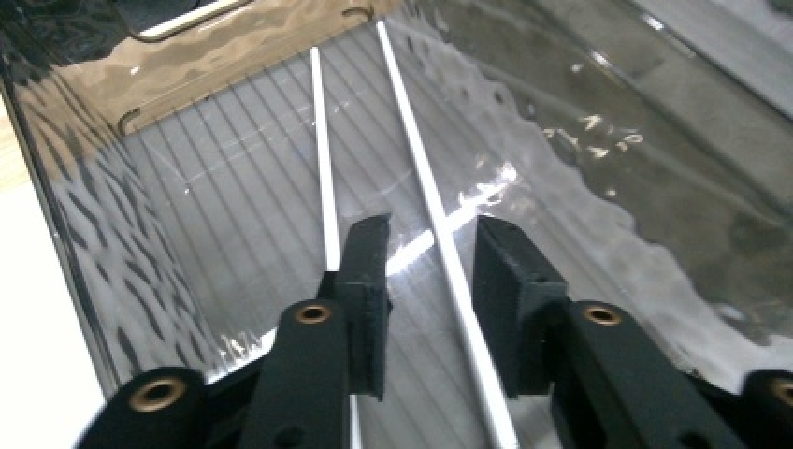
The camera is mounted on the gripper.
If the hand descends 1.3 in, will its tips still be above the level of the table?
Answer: Yes.
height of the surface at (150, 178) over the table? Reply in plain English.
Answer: Measured up from the table, the surface at (150, 178) is at 0 in.
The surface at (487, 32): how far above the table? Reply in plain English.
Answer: Relative to the table, the height of the surface at (487, 32) is 1 in.
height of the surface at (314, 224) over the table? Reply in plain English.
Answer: Relative to the table, the height of the surface at (314, 224) is 0 in.
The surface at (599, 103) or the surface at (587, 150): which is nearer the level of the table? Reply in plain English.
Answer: Of the surface at (599, 103) and the surface at (587, 150), the surface at (587, 150) is lower.
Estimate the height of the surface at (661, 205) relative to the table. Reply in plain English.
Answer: Relative to the table, the height of the surface at (661, 205) is 1 in.
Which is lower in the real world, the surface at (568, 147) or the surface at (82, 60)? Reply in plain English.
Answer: The one that's lower is the surface at (568, 147).
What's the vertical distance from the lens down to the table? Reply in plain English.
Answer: The camera is 7 in above the table.
